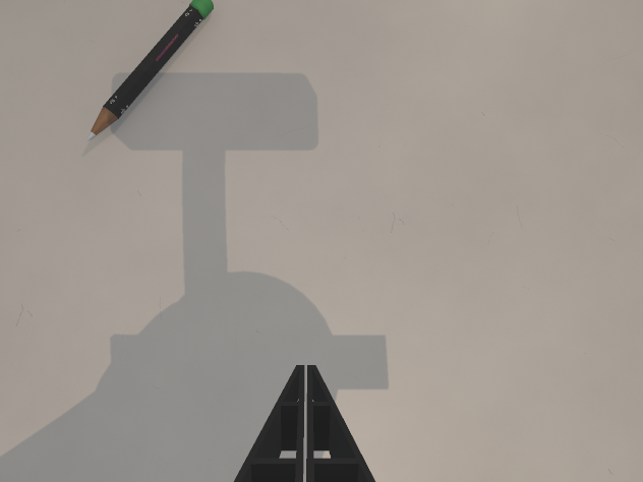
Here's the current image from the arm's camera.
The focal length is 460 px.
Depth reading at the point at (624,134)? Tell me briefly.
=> I'd estimate 25.3 centimeters.
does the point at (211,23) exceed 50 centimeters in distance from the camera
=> nope
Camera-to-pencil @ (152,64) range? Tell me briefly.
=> Roughly 24.0 centimeters from the viewpoint.
